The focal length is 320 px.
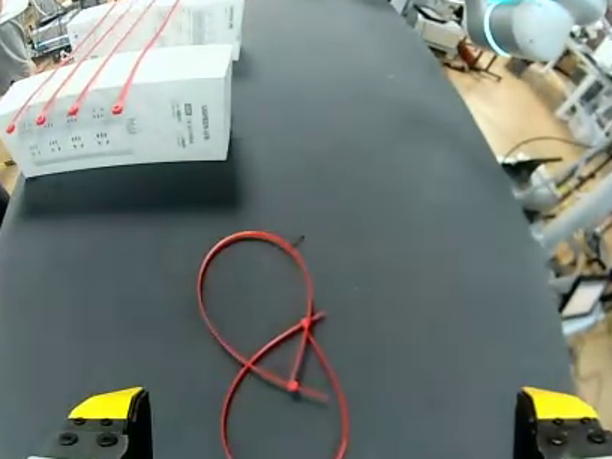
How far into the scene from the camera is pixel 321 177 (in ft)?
1.120

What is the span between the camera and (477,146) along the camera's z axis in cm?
43.3

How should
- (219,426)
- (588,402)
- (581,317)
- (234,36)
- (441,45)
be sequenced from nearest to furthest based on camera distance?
1. (219,426)
2. (234,36)
3. (581,317)
4. (588,402)
5. (441,45)

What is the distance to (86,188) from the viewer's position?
0.290 metres

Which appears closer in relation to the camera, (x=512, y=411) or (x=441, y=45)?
(x=512, y=411)

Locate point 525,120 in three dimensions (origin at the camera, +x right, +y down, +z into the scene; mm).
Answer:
(1799, -967, 2089)

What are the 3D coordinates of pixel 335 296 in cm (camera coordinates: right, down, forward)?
(2.6, 5.9, 27.5)

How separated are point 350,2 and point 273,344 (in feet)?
2.728

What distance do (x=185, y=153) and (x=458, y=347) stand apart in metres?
0.339

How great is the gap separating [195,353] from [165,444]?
0.270 feet

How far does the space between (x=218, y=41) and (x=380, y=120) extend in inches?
10.57

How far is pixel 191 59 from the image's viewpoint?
249 millimetres

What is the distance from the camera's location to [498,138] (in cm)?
180.4

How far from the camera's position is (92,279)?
24.5cm

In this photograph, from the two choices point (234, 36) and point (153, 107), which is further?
point (234, 36)

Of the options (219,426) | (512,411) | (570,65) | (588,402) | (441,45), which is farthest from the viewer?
(570,65)

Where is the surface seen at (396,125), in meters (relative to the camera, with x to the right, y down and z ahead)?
(0.123, -0.147, 0.414)

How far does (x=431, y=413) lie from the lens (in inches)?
9.06

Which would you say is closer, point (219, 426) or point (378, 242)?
point (219, 426)

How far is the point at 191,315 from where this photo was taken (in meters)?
0.246

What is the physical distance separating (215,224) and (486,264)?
0.975 ft

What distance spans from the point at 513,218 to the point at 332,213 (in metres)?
0.262

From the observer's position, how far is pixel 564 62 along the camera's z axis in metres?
2.972
